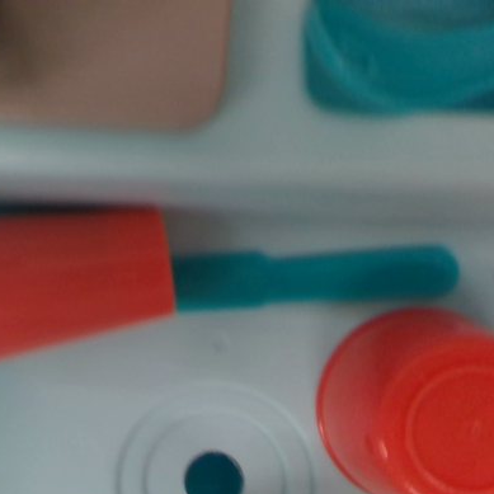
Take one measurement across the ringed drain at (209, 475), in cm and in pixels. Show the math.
Real span: about 5.9 cm
Edges: (118, 480), (312, 470)
Span in pixels = sqrt((312 - 118)^2 + (480 - 470)^2) = 194 px
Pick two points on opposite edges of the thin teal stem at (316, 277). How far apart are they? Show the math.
Real span: about 1.3 cm
Edges: (315, 255), (318, 300)
Span in pixels = sqrt((318 - 315)^2 + (300 - 255)^2) = 45 px
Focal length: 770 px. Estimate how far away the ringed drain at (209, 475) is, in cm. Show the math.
Distance = focal length * real span / span in pixels = 770 * 5.9 / 194 = 23.4 cm
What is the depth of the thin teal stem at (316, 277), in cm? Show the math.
Distance = focal length * real span / span in pixels = 770 * 1.3 / 45 = 22.2 cm
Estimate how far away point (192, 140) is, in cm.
16.9
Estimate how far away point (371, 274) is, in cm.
22.7
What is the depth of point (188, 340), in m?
0.234
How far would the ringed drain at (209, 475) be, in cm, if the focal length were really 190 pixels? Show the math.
Distance = focal length * real span / span in pixels = 190 * 5.9 / 194 = 5.8 cm
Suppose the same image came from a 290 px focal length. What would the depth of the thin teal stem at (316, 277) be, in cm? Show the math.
Distance = focal length * real span / span in pixels = 290 * 1.3 / 45 = 8.4 cm
